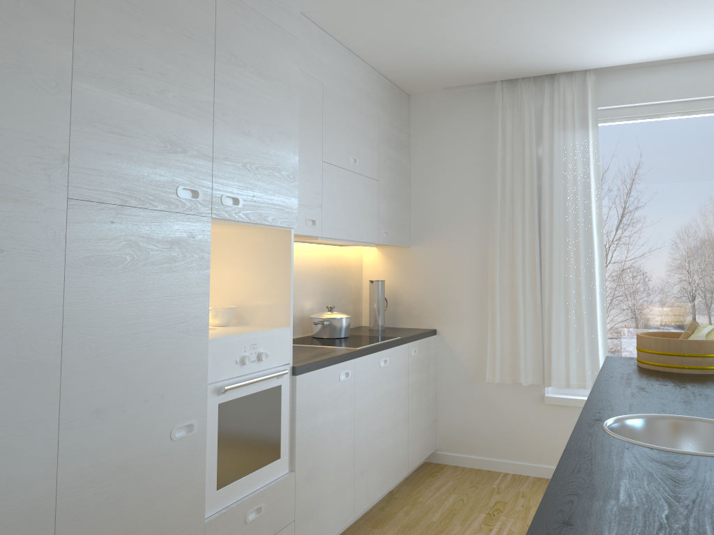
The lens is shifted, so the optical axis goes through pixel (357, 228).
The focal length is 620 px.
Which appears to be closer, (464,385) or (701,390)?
(701,390)

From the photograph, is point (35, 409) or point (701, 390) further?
point (701, 390)

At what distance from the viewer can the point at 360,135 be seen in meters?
3.85

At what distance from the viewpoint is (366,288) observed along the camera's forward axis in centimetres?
474

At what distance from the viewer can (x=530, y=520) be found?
3.39 m

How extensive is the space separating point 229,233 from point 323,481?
1.23m

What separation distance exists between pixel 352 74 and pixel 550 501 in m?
3.04

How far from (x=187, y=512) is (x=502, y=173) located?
3.07 metres

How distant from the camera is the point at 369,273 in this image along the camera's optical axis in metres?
4.74

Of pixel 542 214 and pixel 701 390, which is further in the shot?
pixel 542 214

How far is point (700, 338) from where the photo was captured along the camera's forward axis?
2720mm

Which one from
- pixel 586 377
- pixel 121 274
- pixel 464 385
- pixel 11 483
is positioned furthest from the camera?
pixel 464 385

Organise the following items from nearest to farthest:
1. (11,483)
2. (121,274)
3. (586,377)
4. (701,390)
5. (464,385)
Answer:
1. (11,483)
2. (121,274)
3. (701,390)
4. (586,377)
5. (464,385)

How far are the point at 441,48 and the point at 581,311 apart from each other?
1890mm

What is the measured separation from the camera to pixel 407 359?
393 cm

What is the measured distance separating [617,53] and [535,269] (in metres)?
1.45

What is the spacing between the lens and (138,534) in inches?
71.9

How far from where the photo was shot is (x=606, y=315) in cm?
410

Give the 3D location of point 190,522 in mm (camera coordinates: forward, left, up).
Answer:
(2034, 548, -968)

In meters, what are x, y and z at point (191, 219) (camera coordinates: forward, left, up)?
(2.08, 0.56, 0.03)

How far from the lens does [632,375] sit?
248cm

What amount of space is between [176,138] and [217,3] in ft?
1.89

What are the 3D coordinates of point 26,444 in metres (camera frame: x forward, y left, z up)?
(1.50, 0.81, -0.53)
